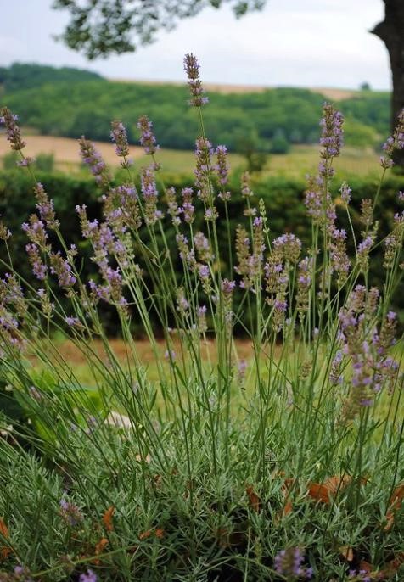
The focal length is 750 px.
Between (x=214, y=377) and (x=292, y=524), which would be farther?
(x=214, y=377)

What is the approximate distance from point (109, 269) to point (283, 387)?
2.72ft

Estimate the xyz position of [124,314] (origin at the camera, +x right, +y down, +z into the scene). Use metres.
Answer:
(-0.26, 0.08, 2.46)

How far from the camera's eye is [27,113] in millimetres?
60094

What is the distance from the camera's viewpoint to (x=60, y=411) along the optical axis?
2439mm

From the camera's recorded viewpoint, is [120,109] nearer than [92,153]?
No

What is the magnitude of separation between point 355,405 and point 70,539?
1.01 m

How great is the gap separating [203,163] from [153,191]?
198 millimetres

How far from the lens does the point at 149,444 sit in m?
2.51

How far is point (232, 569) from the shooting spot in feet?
7.77

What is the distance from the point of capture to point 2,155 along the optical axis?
39.7m

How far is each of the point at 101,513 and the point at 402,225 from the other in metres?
1.36

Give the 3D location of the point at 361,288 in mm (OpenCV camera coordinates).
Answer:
(499, -7, 2342)

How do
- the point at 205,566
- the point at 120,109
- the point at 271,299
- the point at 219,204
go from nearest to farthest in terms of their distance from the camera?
1. the point at 205,566
2. the point at 271,299
3. the point at 219,204
4. the point at 120,109

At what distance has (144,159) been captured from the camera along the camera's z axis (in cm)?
4000

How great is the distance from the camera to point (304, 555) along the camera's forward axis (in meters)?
2.32

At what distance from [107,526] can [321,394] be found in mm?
778

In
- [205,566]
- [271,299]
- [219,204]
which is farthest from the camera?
[219,204]

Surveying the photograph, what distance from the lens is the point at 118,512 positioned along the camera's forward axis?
7.30ft

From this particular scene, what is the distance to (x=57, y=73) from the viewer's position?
76.7 meters

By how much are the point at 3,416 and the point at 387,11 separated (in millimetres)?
7910

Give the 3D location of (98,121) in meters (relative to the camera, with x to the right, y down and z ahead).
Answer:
(-8.03, -13.08, 57.69)

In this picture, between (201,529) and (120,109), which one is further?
(120,109)
